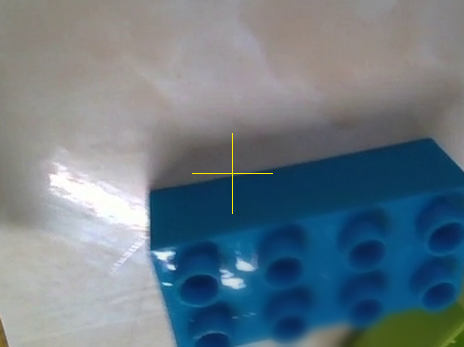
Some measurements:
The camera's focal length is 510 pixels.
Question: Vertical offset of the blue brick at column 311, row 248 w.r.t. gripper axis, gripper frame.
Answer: Approximately 1.1 cm up.

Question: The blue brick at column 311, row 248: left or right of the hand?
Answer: Right.

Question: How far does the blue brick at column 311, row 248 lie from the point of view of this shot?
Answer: Close to 10.1 cm.

